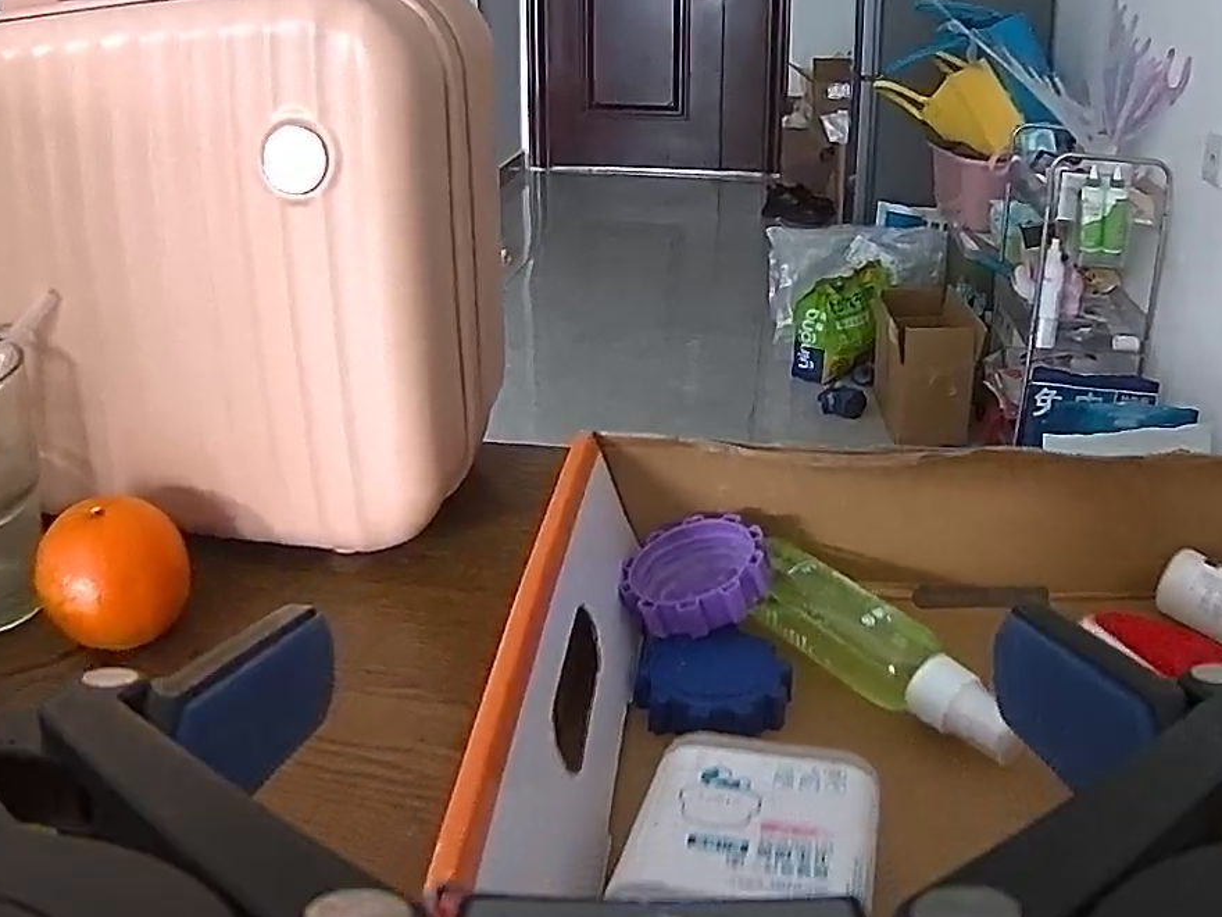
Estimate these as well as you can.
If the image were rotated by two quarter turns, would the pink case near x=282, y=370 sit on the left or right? Right.
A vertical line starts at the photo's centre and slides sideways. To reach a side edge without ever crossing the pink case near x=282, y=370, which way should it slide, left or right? Right.
